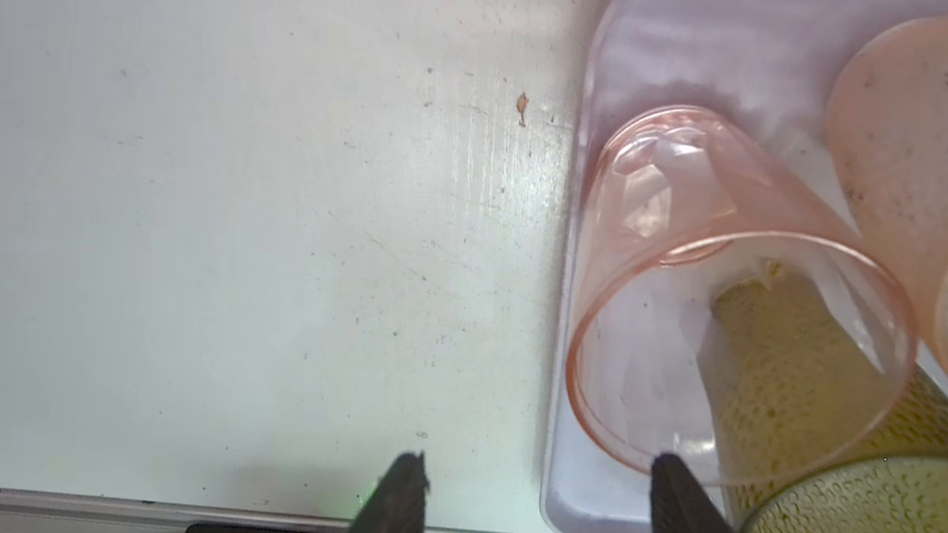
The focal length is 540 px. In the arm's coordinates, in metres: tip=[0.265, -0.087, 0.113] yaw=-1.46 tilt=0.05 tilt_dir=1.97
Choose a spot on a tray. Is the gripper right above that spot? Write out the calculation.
Tray: at (736, 25)
Where the gripper would land: (544, 193)
Offset right in the picture ≈ 0.056 m
Offset up in the picture ≈ 0.056 m
Picture right, in the arm's axes = (cos(yaw), sin(yaw)) = (cos(-1.46), sin(-1.46)) = (0.111, -0.994)
Picture up, in the arm's axes = (-sin(yaw), cos(yaw)) = (0.994, 0.111)
Move = offset right * picture right + offset up * picture up = 0.056 * (0.111, -0.994) + 0.056 * (0.994, 0.111) = (0.062, -0.049) m
Goal = tip + move = (0.265, -0.087) + (0.062, -0.049) = (0.327, -0.136) m
Distance to move = sqrt(0.062^2 + (-0.049)^2) = 0.079 m
Lined up (within 0.02 m)? 0.079 >= 0.02, so no
